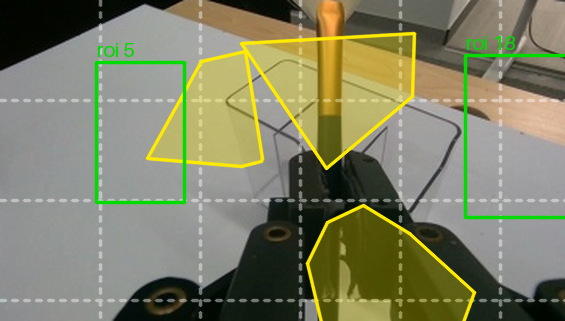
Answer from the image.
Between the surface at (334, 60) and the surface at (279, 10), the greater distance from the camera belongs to the surface at (279, 10).
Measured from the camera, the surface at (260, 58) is 0.437 metres away.
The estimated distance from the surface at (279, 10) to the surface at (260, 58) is 1.089 metres.
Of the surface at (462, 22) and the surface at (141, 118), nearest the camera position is the surface at (141, 118).
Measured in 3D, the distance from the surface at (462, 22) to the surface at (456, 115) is 1.689 metres.
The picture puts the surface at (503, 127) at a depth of 0.310 metres.
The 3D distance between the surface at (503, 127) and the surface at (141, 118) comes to 0.368 metres.
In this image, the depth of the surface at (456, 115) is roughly 0.328 metres.
